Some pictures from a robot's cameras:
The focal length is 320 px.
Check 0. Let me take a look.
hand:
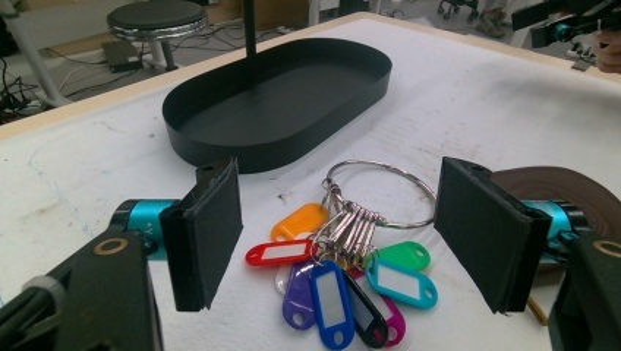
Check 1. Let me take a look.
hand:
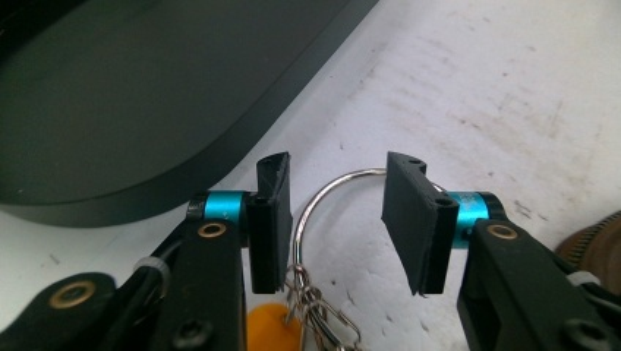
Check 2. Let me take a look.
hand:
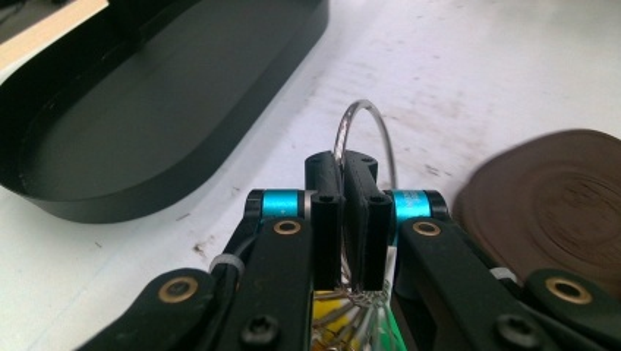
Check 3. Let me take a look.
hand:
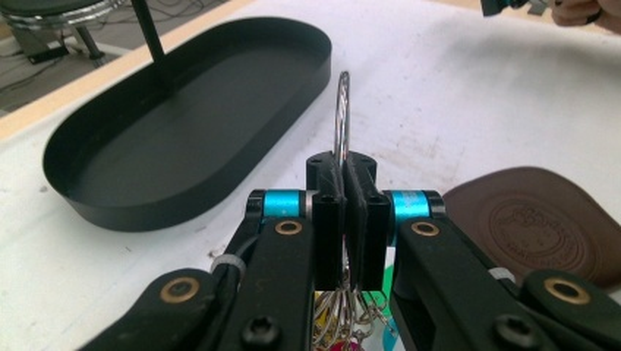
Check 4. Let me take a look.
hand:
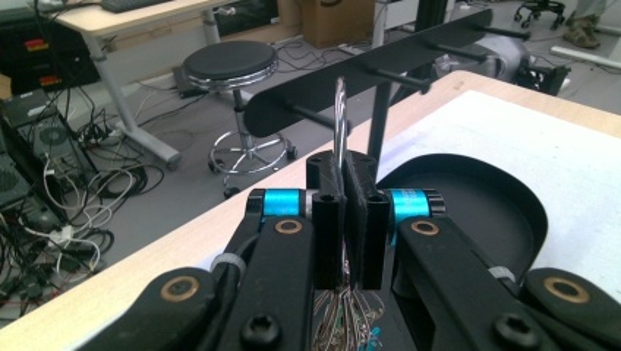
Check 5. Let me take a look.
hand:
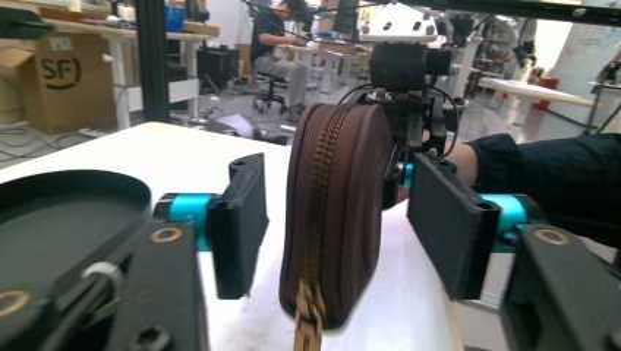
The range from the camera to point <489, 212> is 7.5 cm.
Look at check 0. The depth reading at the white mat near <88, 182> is 26.0 cm.
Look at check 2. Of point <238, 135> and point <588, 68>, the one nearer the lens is point <238, 135>.
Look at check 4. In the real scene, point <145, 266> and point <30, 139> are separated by 123.2 cm, point to point.
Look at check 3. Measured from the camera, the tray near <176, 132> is 28.8 cm away.
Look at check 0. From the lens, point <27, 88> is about 158.3 cm away.
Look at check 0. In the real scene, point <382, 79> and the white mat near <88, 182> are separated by 30.8 cm, point to point.
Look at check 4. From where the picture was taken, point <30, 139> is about 116.7 cm away.
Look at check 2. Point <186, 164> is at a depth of 17.7 cm.
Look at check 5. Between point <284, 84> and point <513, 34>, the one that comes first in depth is point <513, 34>.
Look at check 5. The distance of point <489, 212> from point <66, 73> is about 264.8 cm.
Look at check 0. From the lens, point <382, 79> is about 36.3 cm away.
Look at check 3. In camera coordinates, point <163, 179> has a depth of 25.1 cm.
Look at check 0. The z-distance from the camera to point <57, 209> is 23.7 cm.
